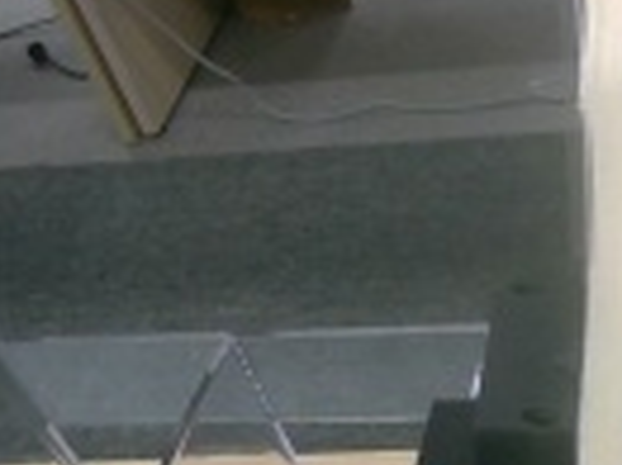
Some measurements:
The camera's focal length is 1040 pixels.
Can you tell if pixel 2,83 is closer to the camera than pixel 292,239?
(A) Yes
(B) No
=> B
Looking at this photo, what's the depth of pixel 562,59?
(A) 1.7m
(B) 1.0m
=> A
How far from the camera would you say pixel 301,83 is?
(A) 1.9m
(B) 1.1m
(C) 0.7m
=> A
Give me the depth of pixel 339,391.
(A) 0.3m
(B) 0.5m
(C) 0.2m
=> A
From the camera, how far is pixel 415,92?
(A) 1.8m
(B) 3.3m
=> A
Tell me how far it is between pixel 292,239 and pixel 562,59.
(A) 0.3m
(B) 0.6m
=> B
